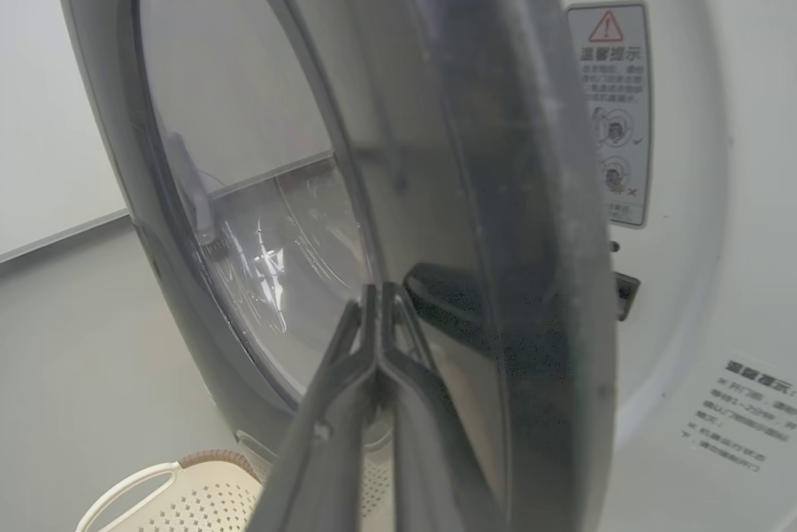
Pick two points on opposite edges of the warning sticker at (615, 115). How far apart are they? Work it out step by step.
Real size ≈ 7.9 cm
Endpoints: (605, 4), (625, 223)
Apparent size = √((625 − 605)² + (223 − 4)²) = 220 px
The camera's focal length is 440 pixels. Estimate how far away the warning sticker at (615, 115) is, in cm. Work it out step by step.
Distance = focal length × real size ÷ apparent size = 440 × 7.9 ÷ 220 = 15.8 cm
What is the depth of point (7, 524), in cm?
53.2
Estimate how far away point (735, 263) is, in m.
0.147
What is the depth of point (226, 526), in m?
0.496
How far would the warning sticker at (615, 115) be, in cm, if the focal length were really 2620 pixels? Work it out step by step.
Distance = focal length × real size ÷ apparent size = 2620 × 7.9 ÷ 220 = 94.1 cm
